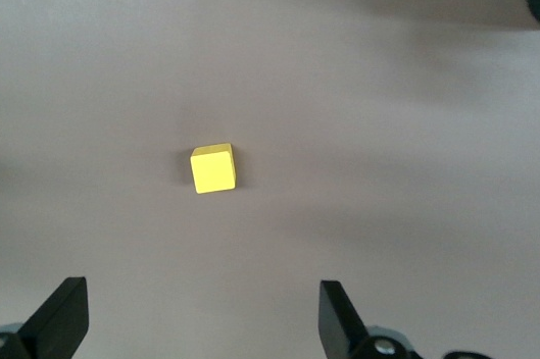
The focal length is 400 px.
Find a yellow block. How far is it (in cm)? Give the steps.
Position in the image: (213, 167)
Edges: (193, 171), (233, 165)
Apparent size = sqrt((233 - 193)**2 + (171 - 165)**2) = 40 px
Real size ~ 5.1 cm
Distance from the camera = focal length * real size / apparent size = 400 * 5.1 / 40 = 51.0 cm
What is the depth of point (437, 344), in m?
0.598
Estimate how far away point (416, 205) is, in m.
0.547
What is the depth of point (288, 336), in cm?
60.1
